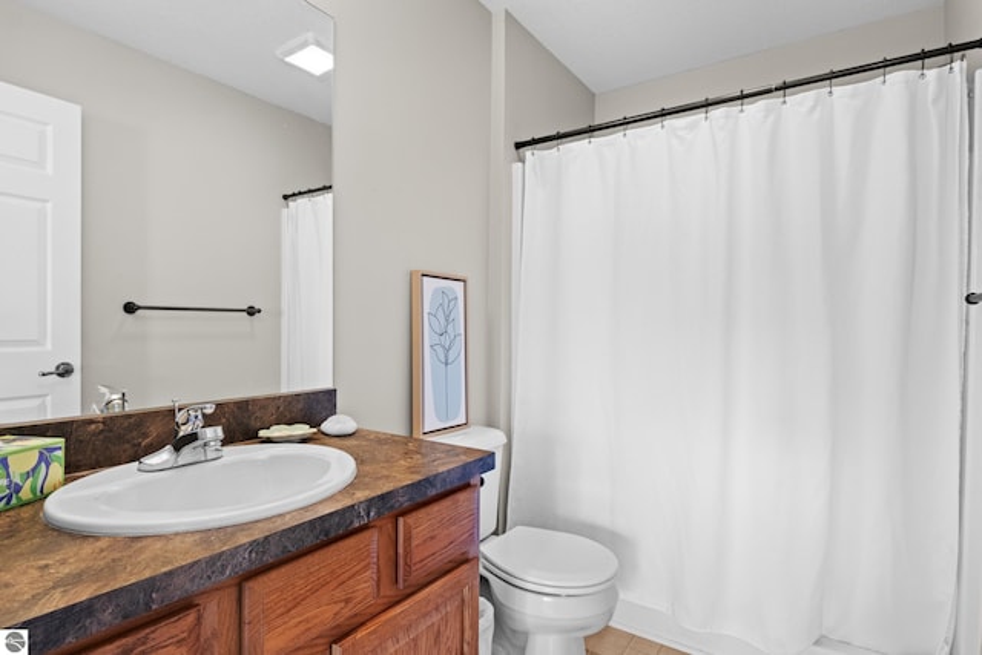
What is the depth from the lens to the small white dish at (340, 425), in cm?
138.9
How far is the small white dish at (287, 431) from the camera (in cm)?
130.5
